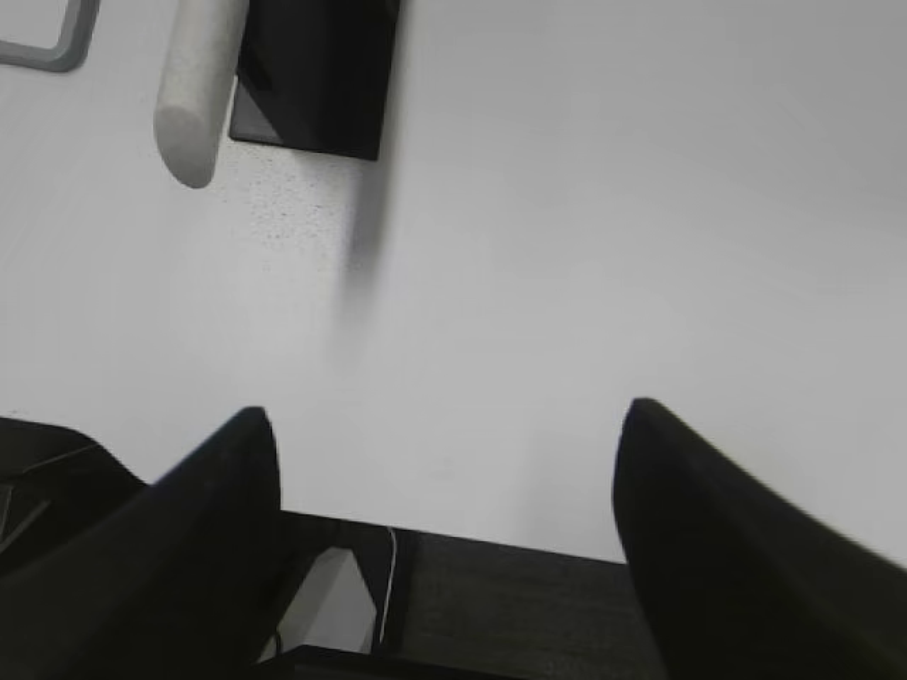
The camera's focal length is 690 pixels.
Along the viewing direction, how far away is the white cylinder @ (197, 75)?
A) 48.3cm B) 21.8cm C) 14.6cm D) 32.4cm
B
